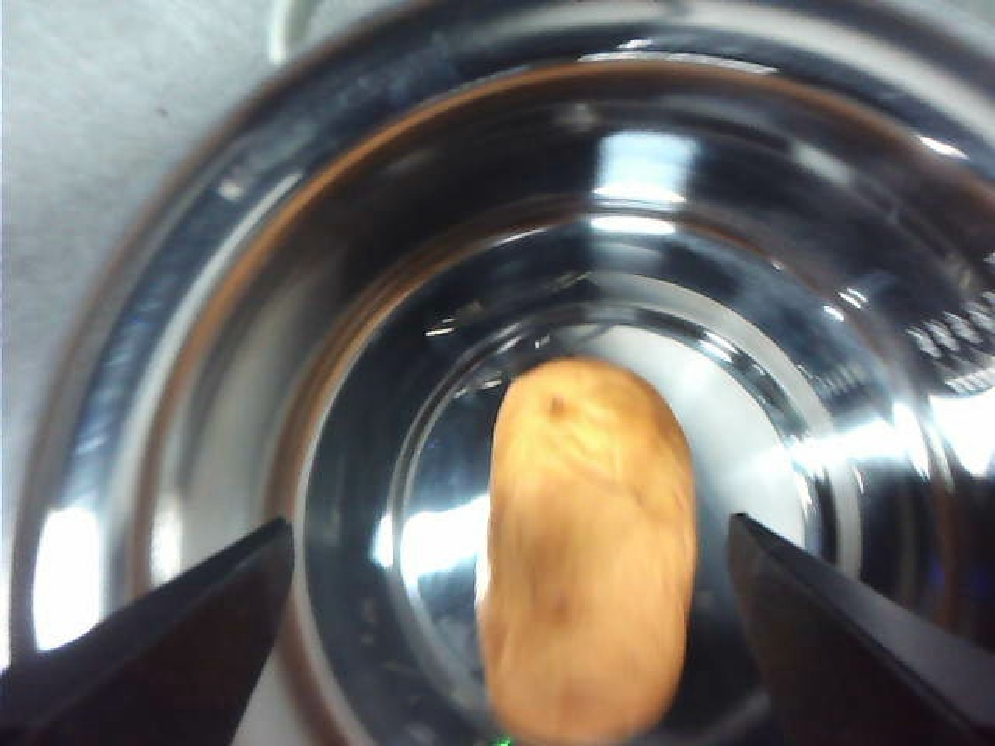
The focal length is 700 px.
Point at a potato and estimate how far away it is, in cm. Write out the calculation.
Position in the image: (593, 544)
Endpoints: (488, 544), (694, 563)
Apparent size = √((694 - 488)² + (563 - 544)²) = 207 px
Actual size ≈ 4.7 cm
Distance = focal length · actual size / apparent size = 700 · 4.7 / 207 = 15.9 cm
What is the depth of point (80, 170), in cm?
28.6
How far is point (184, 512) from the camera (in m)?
0.148
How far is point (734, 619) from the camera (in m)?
0.208
